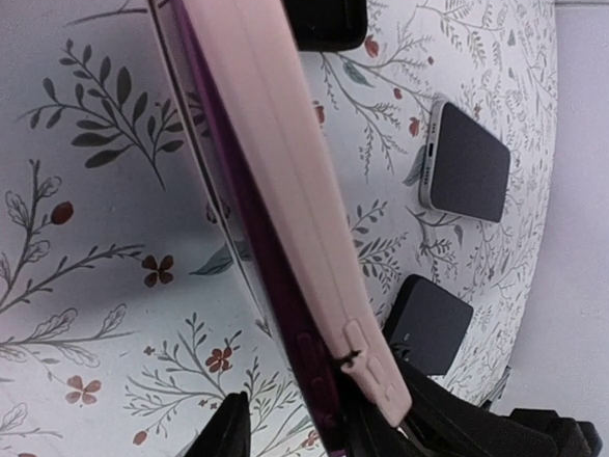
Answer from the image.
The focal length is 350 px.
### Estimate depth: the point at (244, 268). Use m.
0.138 m, roughly.

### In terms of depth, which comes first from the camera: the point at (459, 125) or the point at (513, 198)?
Looks like the point at (459, 125).

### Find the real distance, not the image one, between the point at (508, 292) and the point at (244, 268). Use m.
About 0.418 m.

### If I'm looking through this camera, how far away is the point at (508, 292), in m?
0.419 m, roughly.

